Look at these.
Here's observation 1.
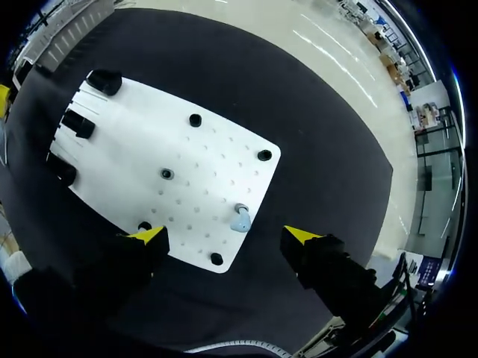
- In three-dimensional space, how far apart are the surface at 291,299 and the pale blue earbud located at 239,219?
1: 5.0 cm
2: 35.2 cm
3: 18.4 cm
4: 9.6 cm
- 3
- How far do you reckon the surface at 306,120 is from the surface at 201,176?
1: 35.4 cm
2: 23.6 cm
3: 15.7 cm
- 3
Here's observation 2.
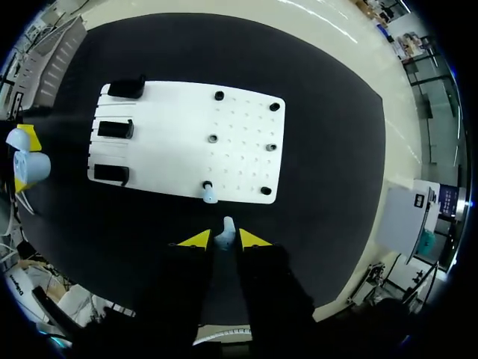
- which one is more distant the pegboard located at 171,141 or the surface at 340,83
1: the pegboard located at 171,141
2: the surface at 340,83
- 2
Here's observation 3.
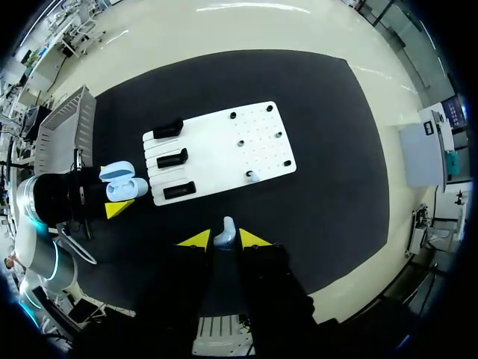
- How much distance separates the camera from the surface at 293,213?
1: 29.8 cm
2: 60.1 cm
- 1
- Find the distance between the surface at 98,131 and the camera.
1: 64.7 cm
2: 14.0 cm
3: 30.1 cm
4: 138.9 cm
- 3
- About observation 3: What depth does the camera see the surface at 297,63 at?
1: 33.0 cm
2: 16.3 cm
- 1
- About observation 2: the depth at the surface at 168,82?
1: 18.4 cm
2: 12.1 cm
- 1
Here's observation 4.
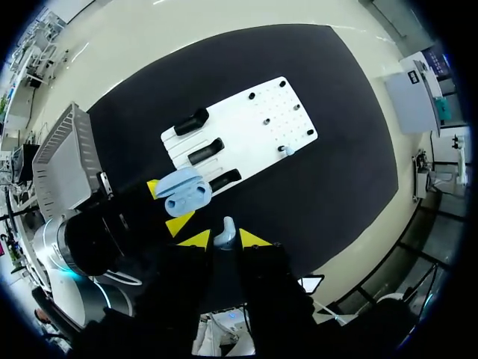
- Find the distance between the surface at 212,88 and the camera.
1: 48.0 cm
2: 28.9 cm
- 2
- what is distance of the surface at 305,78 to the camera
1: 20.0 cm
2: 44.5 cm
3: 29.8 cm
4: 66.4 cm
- 3
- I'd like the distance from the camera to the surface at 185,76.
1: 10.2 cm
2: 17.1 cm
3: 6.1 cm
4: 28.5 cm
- 4
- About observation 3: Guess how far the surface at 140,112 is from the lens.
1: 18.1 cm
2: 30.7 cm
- 2
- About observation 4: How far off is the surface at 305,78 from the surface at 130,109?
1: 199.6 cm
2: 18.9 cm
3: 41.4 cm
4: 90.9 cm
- 3
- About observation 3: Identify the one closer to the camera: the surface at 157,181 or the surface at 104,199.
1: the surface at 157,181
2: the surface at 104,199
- 2
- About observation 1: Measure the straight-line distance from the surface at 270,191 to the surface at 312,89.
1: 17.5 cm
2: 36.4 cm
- 1
